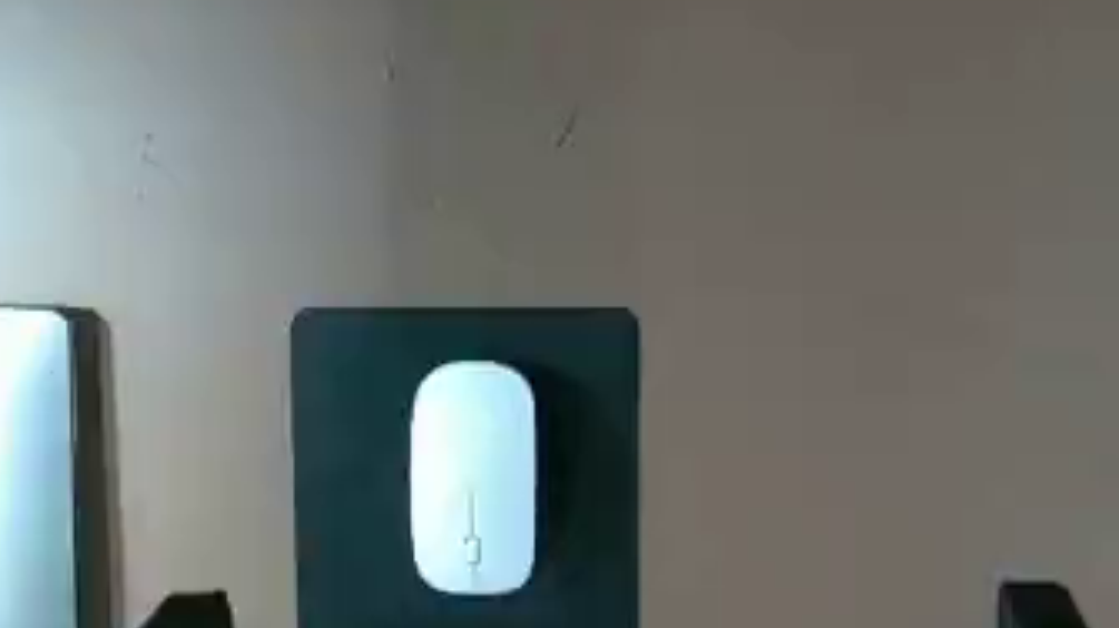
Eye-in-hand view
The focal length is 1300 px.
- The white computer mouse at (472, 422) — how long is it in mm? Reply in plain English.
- 109 millimeters or so.
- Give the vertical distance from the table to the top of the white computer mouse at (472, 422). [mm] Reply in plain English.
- It reaches 27 millimeters.
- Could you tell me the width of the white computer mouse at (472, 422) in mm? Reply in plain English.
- Roughly 56 millimeters.
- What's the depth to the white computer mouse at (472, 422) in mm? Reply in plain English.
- 582 millimeters, roughly.
